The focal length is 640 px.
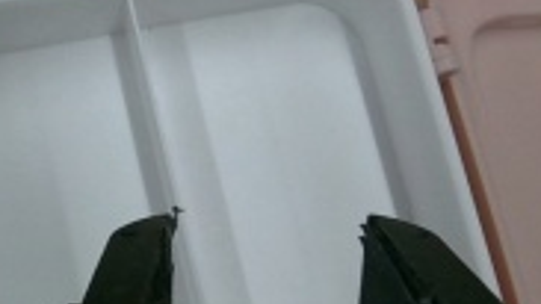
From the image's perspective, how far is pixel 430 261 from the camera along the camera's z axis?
87mm

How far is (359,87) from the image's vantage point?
0.678 feet

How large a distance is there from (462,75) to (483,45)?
1.05 inches

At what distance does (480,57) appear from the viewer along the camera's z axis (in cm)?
23.5

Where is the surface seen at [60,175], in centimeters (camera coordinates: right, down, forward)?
(-6.2, 0.7, 18.5)

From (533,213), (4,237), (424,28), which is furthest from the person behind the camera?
(533,213)

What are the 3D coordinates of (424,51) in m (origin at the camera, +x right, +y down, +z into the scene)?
(0.042, -0.027, 0.186)

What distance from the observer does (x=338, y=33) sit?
0.687 ft

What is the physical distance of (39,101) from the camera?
7.41 inches

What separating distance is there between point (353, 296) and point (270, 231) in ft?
0.103

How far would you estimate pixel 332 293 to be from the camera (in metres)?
0.190

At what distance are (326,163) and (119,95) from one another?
6.6cm

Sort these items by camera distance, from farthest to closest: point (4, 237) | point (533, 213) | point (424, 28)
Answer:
1. point (533, 213)
2. point (424, 28)
3. point (4, 237)

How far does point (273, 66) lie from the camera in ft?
0.670

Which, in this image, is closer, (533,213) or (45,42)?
(45,42)

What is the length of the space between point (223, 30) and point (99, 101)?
0.146ft

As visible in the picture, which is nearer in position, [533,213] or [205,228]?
[205,228]

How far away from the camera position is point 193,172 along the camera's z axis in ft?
0.626

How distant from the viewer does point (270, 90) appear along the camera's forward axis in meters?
0.202

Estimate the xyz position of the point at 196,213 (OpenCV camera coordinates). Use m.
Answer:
(-0.022, 0.018, 0.188)

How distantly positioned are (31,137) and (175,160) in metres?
0.043

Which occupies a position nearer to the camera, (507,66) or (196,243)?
(196,243)
